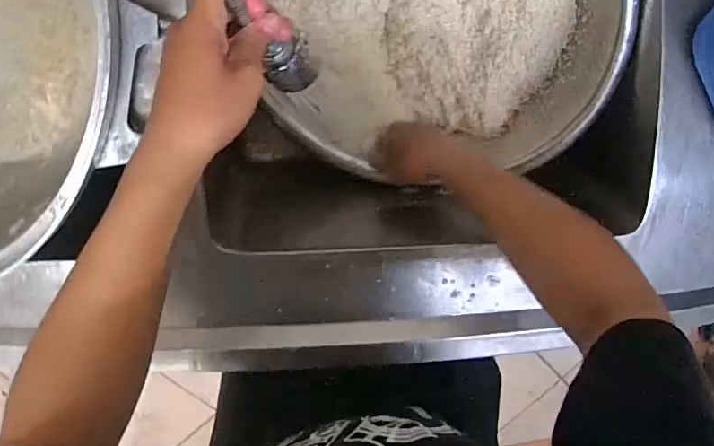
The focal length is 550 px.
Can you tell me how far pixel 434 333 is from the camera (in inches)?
21.69

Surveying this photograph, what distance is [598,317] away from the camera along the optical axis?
39.3 cm

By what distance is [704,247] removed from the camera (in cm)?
57.6

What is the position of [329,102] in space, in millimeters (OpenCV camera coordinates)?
(-32, -149, 677)

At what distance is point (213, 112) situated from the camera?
0.327 m

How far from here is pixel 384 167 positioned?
2.157 ft

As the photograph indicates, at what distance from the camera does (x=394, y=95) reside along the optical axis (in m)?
0.715

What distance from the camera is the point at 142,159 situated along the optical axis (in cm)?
32.5

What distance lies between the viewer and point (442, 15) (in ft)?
2.072

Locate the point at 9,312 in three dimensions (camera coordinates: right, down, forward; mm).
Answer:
(-356, 96, 486)

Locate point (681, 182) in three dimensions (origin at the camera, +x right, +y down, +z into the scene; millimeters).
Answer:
(369, -43, 538)

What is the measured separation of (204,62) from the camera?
1.055 ft
